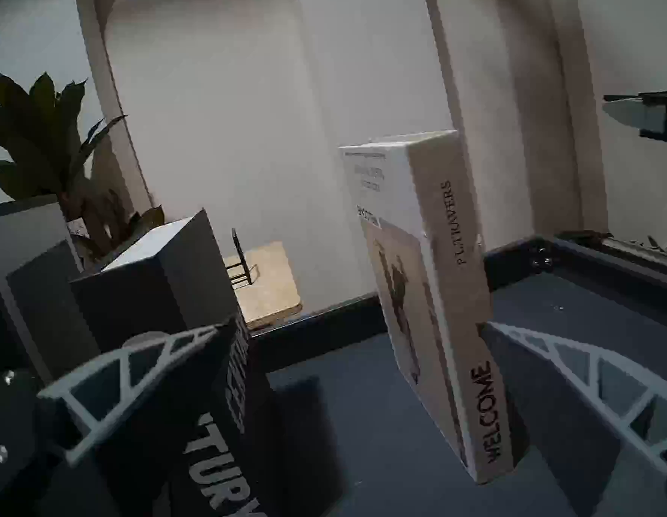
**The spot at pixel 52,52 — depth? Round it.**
The spot at pixel 52,52 appears at a camera distance of 113 cm.

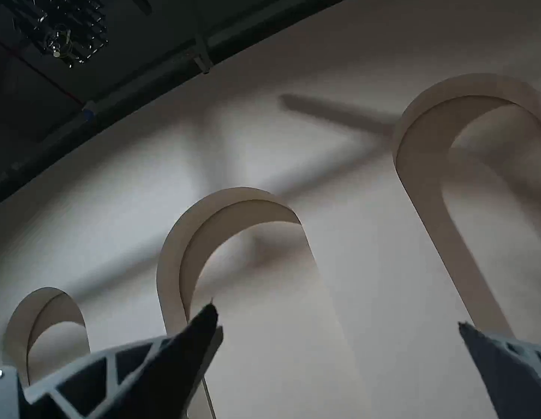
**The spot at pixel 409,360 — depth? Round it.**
The spot at pixel 409,360 appears at a camera distance of 130 cm.

